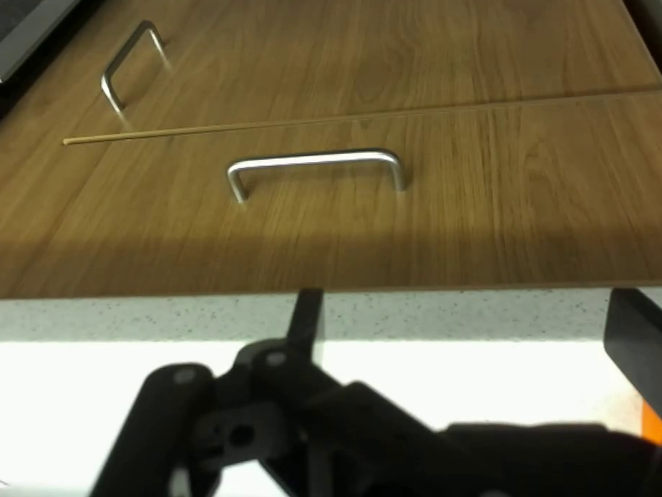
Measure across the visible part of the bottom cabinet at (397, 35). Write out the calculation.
Physical span ≈ 53.2 cm
Endpoints: (56, 64), (630, 16)
Span in pixels = √((630 − 56)² + (64 − 16)²) = 576 px
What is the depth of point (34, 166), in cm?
41.7
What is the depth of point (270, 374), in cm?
11.0
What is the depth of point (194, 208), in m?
0.347
